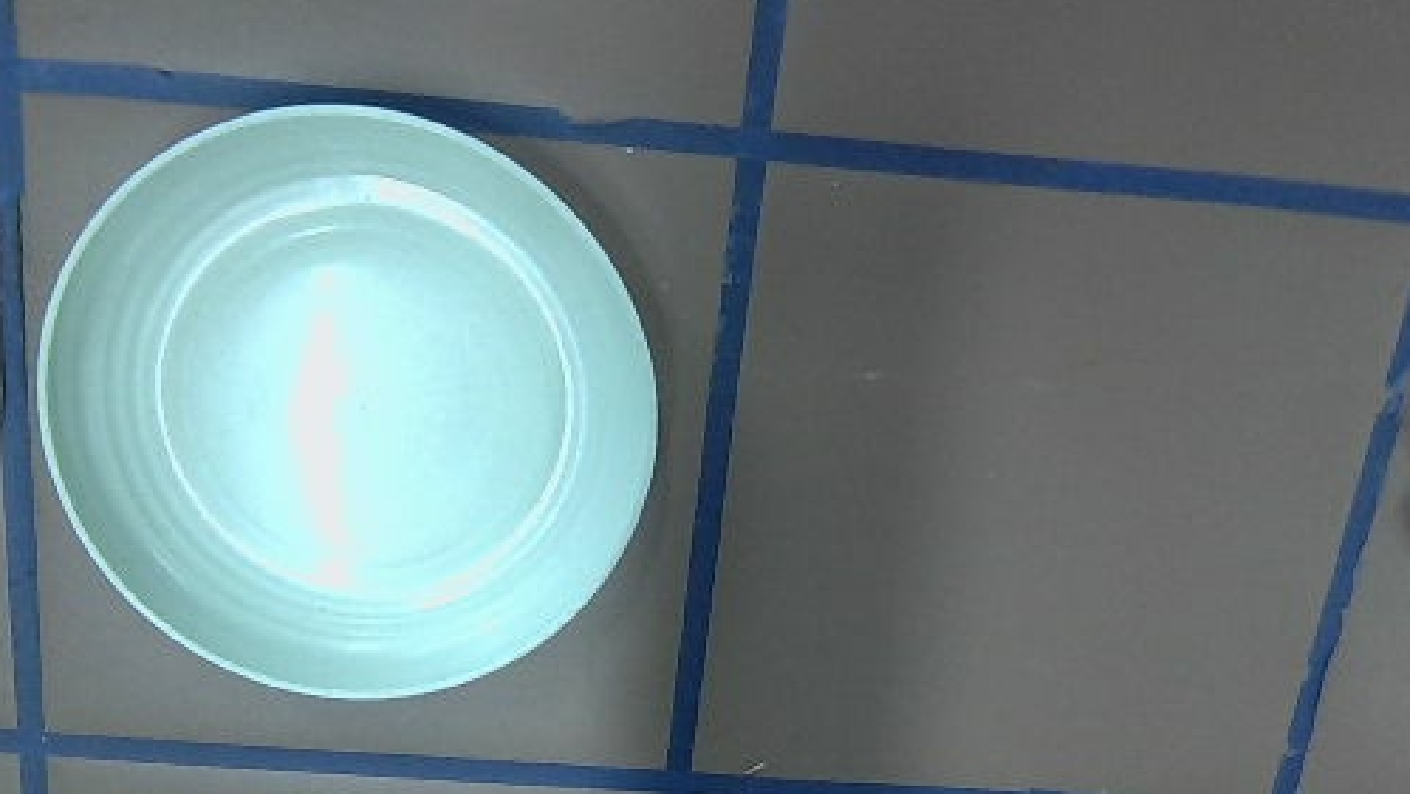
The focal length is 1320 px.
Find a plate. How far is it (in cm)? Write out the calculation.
Position in the image: (351, 397)
Edge pixels: (67, 263), (628, 543)
Size in pixels = sqrt((628 - 67)**2 + (543 - 263)**2) = 627 px
Real size ~ 19.9 cm
Distance from the camera = focal length * real size / size in pixels = 1320 * 19.9 / 627 = 41.9 cm
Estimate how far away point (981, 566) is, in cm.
48.3
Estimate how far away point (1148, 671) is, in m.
0.50
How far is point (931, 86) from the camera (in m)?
0.43
